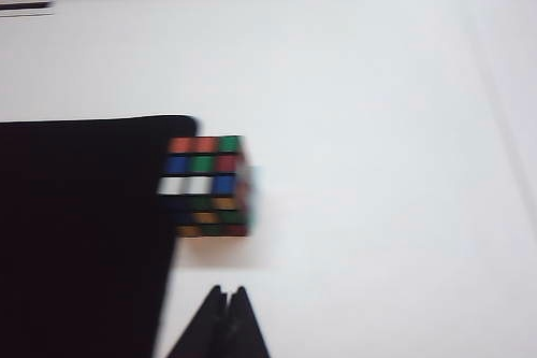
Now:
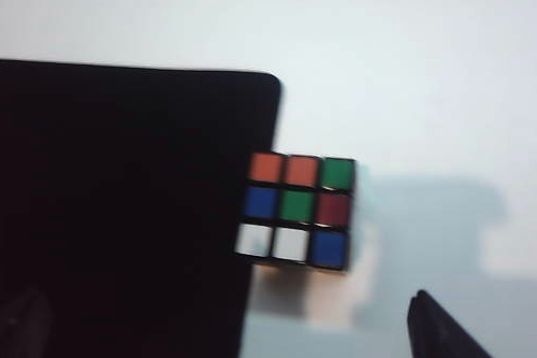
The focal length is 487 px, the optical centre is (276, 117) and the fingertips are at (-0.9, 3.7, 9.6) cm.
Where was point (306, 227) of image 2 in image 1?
[209, 174]
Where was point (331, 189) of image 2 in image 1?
[226, 152]
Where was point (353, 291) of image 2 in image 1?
[253, 245]
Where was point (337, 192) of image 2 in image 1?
[231, 154]
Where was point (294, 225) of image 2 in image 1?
[201, 174]
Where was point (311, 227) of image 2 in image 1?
[213, 174]
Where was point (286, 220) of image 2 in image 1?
[194, 172]
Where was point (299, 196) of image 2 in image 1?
[204, 159]
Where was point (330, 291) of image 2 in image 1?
[236, 248]
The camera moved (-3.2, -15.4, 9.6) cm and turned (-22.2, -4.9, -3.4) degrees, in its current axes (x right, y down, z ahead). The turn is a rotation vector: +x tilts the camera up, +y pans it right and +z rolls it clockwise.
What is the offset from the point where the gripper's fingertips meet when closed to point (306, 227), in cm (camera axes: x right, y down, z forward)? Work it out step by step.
Same point in image 1: (209, 174)
Lens distortion: small
With the camera's turn undone = (209, 174) rotated by (22.2, 4.9, 3.4) degrees = (253, -21)
Shift in y = -21 − 227 = -248 px
Pixels from centre = -21 − 117 = -138 px
Depth = (focal length × move down − pixels from centre × move ahead) ÷ shift = (487 × (-15.4) − (-138) × 9.6) ÷ (-248) = (-7499.8 − (-1324.8)) ÷ (-248) = -6175 ÷ (-248) = 24.9 cm
Right of the camera = (x − centre x) × depth ÷ focal length = (306 − 276) × 24.9 ÷ 487 = 1.5 cm
Down from the camera = (y − centre y) × depth ÷ focal length = (227 − 117) × 24.9 ÷ 487 = 5.6 cm
Offset = (right, down, depth) − fingertips = (1.5, 5.6, 24.9) − (-0.9, 3.7, 9.6) = (2.4, 1.9, 15.3) cm
Between the fingers? no
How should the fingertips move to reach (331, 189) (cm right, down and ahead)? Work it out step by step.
Same point in image 1: (226, 152)
Lens distortion: small
With the camera's turn undone = (226, 152) rotated by (22.2, 4.9, 3.4) degrees = (271, -44)
Shift in y = -44 − 189 = -233 px
Pixels from centre = -44 − 117 = -161 px
Depth = (focal length × move down − pixels from centre × move ahead) ÷ shift = (487 × (-15.4) − (-161) × 9.6) ÷ (-233) = (-7499.8 − (-1545.6)) ÷ (-233) = -5954.2 ÷ (-233) = 25.6 cm
Right of the camera = (x − centre x) × depth ÷ focal length = (331 − 276) × 25.6 ÷ 487 = 2.9 cm
Down from the camera = (y − centre y) × depth ÷ focal length = (189 − 117) × 25.6 ÷ 487 = 3.8 cm
Offset = (right, down, depth) − fingertips = (2.9, 3.8, 25.6) − (-0.9, 3.7, 9.6) = (3.8, 0.1, 16.0) cm
Between the fingers? no
